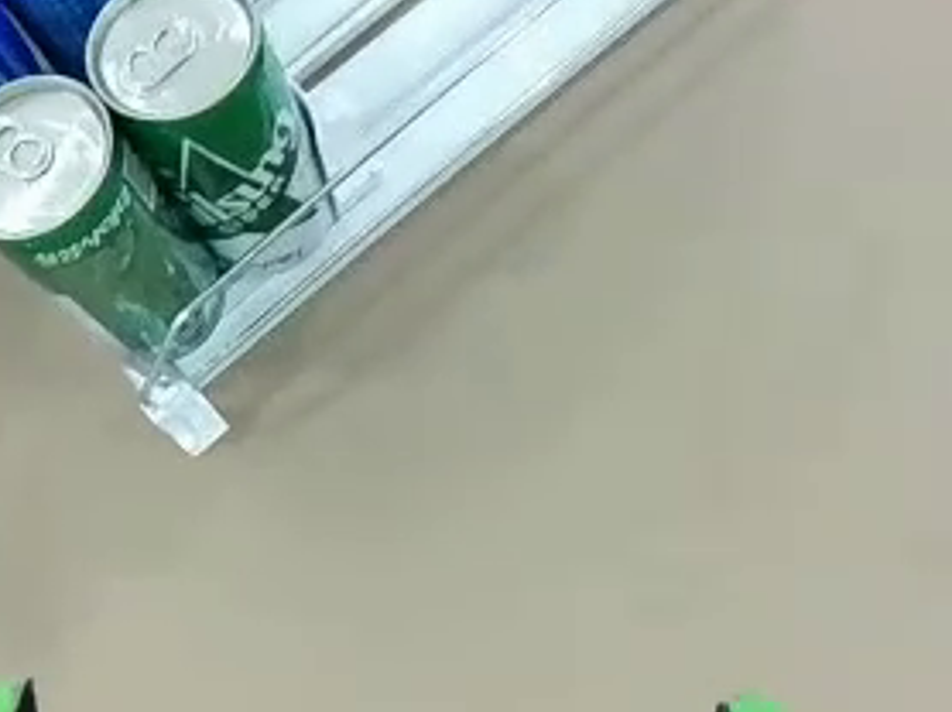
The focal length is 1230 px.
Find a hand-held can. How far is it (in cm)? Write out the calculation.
Position in the image: (49, 183)
Opposite edges: (31, 276), (132, 150)
Apparent span = sqrt((132 - 31)^2 + (276 - 150)^2) = 161 px
Physical span: about 4.8 cm
Depth = focal length * physical span / apparent span = 1230 * 4.8 / 161 = 36.7 cm
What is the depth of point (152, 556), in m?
0.451
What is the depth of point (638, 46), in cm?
46.9
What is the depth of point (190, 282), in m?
0.424
